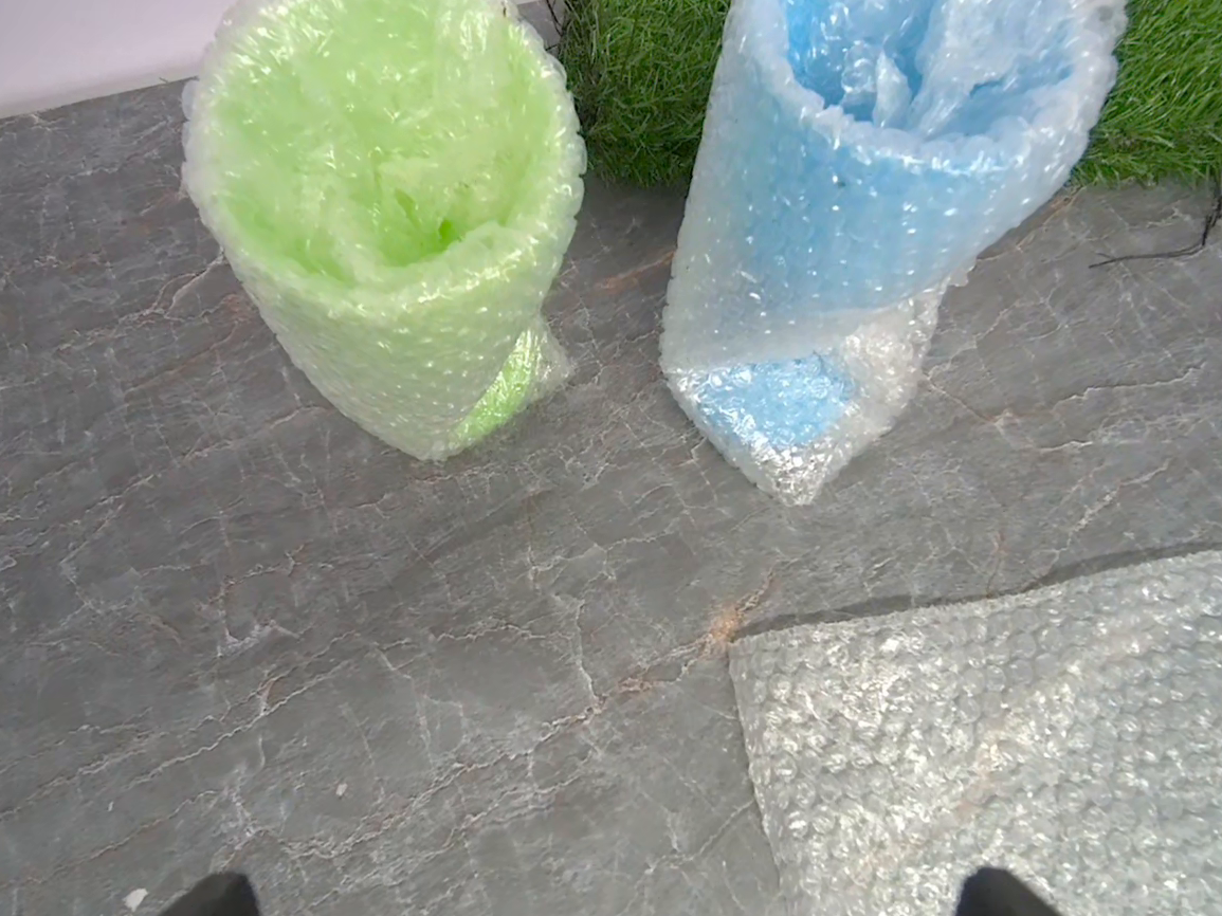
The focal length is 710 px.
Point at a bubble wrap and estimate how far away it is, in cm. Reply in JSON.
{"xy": [385, 157], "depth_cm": 19.8}
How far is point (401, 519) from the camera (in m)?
0.32
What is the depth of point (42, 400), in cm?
35.1
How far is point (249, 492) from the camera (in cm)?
33.1
